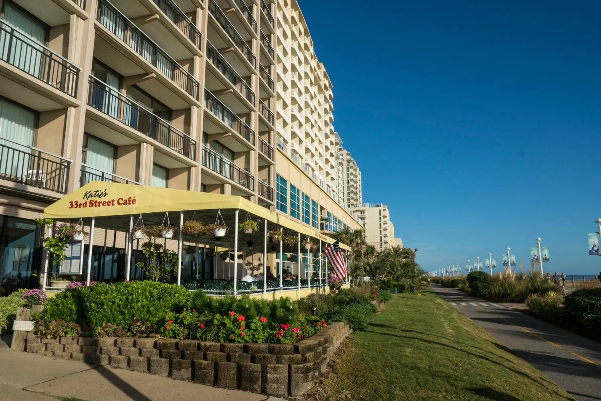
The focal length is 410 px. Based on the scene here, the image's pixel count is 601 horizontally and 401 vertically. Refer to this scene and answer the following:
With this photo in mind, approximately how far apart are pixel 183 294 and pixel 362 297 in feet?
36.4

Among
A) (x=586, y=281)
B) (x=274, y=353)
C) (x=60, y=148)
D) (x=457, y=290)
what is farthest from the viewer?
(x=457, y=290)

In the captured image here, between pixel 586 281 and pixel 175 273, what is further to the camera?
pixel 586 281

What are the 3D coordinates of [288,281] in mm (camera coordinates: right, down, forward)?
(-512, 3408, 17312)

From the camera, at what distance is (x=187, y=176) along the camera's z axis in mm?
21359

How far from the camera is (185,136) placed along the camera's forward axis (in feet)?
69.0

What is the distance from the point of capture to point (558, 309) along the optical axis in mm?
19750

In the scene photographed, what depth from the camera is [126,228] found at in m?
15.2

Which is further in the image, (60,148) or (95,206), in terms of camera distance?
(60,148)

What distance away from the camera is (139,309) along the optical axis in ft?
26.3

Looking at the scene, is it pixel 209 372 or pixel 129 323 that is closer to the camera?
pixel 209 372

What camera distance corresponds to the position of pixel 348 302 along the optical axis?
53.0 feet

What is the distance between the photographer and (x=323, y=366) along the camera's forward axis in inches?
292

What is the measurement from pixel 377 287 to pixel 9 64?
24.7 metres

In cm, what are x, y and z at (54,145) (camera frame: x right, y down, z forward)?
(-823, -186, 1373)

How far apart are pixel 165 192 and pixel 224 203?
173 cm

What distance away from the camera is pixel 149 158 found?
1789cm

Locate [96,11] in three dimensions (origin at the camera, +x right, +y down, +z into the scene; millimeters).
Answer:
(-7537, -6954, 15102)

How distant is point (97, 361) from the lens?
744cm

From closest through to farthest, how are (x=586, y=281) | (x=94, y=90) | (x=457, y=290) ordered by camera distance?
1. (x=94, y=90)
2. (x=586, y=281)
3. (x=457, y=290)

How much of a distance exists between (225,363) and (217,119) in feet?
62.6

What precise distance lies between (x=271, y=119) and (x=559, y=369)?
90.5 feet

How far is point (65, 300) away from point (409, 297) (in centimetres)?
2595
